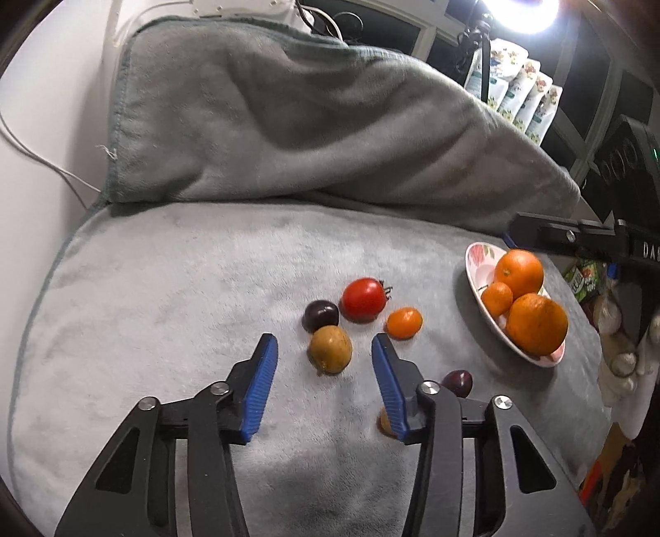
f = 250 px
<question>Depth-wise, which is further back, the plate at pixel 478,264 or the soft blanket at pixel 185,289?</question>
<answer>plate</answer>
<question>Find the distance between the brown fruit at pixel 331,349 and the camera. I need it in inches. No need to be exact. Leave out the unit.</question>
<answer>6</answer>
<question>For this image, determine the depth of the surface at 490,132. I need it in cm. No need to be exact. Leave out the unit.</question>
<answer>24</answer>
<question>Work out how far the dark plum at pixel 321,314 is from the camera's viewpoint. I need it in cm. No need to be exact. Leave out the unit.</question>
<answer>17</answer>
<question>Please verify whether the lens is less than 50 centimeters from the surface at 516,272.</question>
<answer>yes</answer>
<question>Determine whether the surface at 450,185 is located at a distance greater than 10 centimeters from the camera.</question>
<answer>yes</answer>
